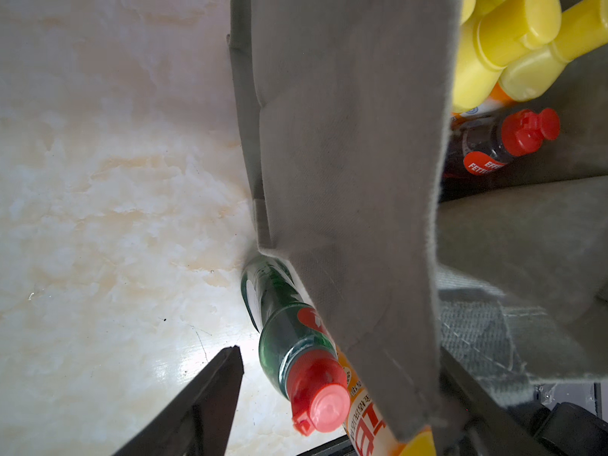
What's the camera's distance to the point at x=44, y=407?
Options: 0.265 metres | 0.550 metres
0.265 metres

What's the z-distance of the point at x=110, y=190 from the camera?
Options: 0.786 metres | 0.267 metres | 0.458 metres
0.267 metres

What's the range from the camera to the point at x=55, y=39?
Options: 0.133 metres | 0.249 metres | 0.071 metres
0.249 metres

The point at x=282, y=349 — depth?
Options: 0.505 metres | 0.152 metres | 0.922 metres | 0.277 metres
0.152 metres

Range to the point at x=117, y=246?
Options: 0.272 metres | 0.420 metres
0.272 metres

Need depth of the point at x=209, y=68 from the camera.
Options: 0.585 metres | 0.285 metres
0.285 metres

